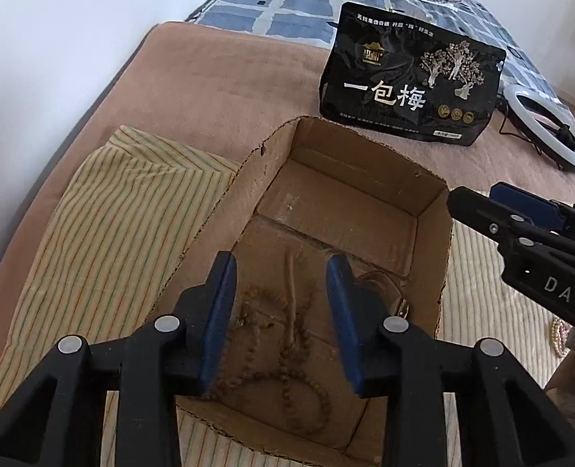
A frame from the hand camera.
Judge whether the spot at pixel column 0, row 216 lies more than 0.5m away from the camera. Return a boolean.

false

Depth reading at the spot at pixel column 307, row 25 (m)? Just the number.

0.561

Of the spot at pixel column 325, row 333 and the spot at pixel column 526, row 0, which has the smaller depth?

spot at pixel column 325, row 333

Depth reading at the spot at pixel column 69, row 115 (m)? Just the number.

0.314

